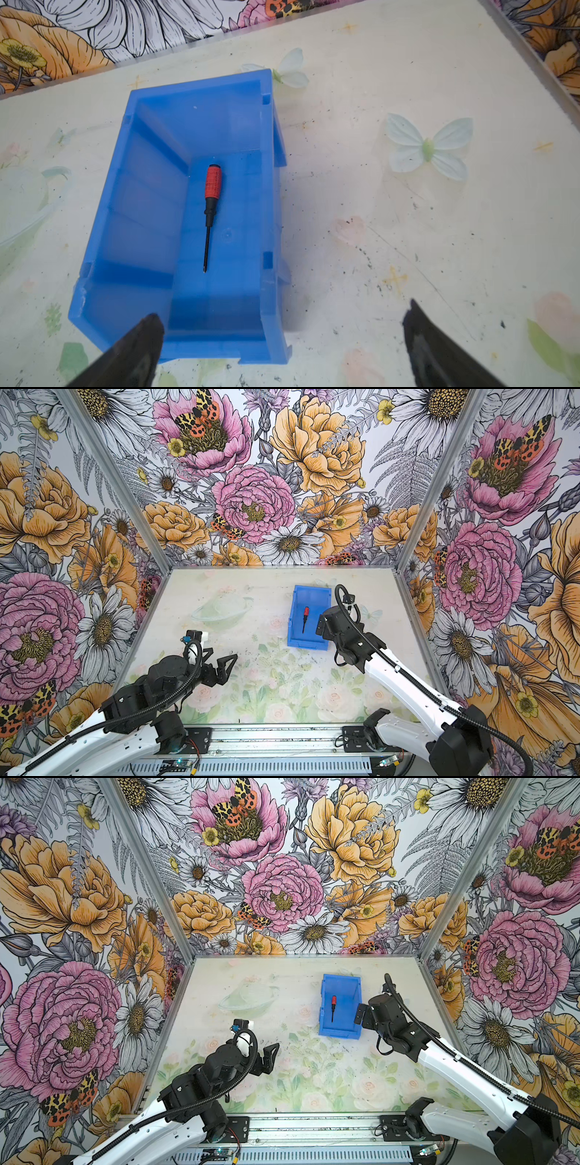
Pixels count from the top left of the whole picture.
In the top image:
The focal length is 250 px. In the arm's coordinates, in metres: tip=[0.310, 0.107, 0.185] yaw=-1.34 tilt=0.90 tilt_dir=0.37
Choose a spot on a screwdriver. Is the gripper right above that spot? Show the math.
Screwdriver: pixel (212, 200)
Where the gripper would land: (310, 309)
Error right in the picture ≈ -0.113 m
Error up in the picture ≈ 0.113 m
Picture right, in the arm's axes = (cos(yaw), sin(yaw)) = (cos(-1.34), sin(-1.34)) = (0.229, -0.973)
Picture up, in the arm's axes = (-sin(yaw), cos(yaw)) = (0.973, 0.229)
Move = error right * picture right + error up * picture up = -0.113 * (0.229, -0.973) + 0.113 * (0.973, 0.229) = (0.084, 0.136) m
Goal = tip + move = (0.310, 0.107) + (0.084, 0.136) = (0.394, 0.243) m
Distance to move = sqrt(0.084^2 + 0.136^2) = 0.160 m
Lined up (within 0.02 m)? 0.160 >= 0.02, so no
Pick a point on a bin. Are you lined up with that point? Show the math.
Bin: pixel (136, 200)
Where the gripper would land: (310, 309)
Error right in the picture ≈ -0.157 m
Error up in the picture ≈ 0.090 m
Picture right, in the arm's axes = (cos(yaw), sin(yaw)) = (cos(-1.34), sin(-1.34)) = (0.229, -0.973)
Picture up, in the arm's axes = (-sin(yaw), cos(yaw)) = (0.973, 0.229)
Move = error right * picture right + error up * picture up = -0.157 * (0.229, -0.973) + 0.090 * (0.973, 0.229) = (0.052, 0.173) m
Goal = tip + move = (0.310, 0.107) + (0.052, 0.173) = (0.362, 0.280) m
Distance to move = sqrt(0.052^2 + 0.173^2) = 0.181 m
Lined up (within 0.02 m)? 0.181 >= 0.02, so no
